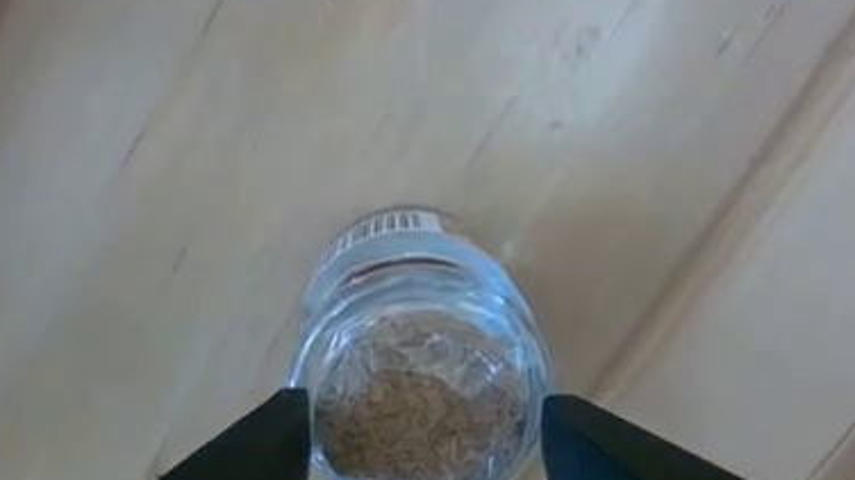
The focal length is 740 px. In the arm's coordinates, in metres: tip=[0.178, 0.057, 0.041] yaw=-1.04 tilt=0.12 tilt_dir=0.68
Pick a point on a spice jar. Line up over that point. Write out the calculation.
Spice jar: at (424, 369)
Going straight down, the gripper lands at: (429, 421)
Offset right in the picture: about -0.002 m
Offset up in the picture: about 0.010 m
Picture right, in the arm's axes = (cos(yaw), sin(yaw)) = (cos(-1.04), sin(-1.04)) = (0.506, -0.862)
Picture up, in the arm's axes = (-sin(yaw), cos(yaw)) = (0.862, 0.506)
Move = offset right * picture right + offset up * picture up = -0.002 * (0.506, -0.862) + 0.010 * (0.862, 0.506) = (0.008, 0.007) m
Goal = tip + move = (0.178, 0.057) + (0.008, 0.007) = (0.186, 0.064) m
Length of the move = sqrt(0.008^2 + 0.007^2) = 0.011 m
Lined up already (within 0.02 m)? 0.011 < 0.02, so yes
